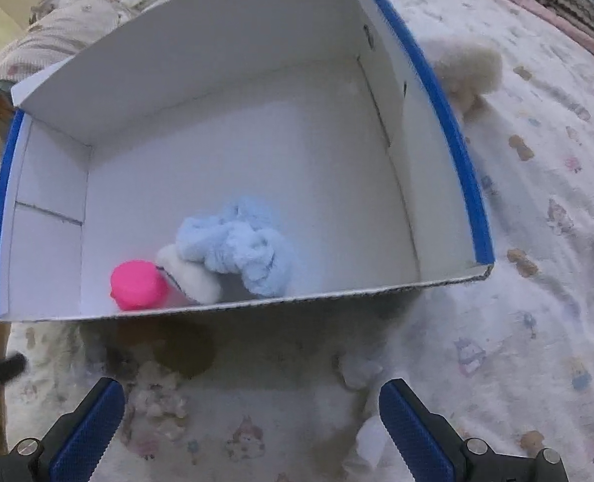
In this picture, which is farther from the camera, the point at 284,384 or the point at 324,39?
the point at 324,39

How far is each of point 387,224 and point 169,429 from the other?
229 millimetres

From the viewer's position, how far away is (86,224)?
0.290 m

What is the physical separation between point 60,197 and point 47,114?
0.326 feet

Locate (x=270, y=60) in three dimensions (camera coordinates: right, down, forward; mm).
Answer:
(-18, -174, 257)

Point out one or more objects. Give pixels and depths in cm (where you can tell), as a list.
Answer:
- pale printed bedspread (556,273)
- cream fluffy pompom-like toy (469,72): 21.2 cm

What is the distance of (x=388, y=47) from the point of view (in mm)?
157

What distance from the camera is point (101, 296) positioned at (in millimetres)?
261

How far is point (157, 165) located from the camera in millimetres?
281

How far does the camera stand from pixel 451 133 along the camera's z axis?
112 millimetres

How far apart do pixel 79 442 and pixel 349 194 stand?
224 millimetres

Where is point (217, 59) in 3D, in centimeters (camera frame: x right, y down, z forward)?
(-6.5, -17.3, 24.6)

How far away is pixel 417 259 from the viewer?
0.704ft

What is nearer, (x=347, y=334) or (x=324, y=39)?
(x=347, y=334)

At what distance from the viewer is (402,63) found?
14.1 cm

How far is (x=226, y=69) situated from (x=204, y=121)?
0.057 m

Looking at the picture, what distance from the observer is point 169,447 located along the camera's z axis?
18.0 centimetres

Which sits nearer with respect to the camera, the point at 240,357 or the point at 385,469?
the point at 385,469
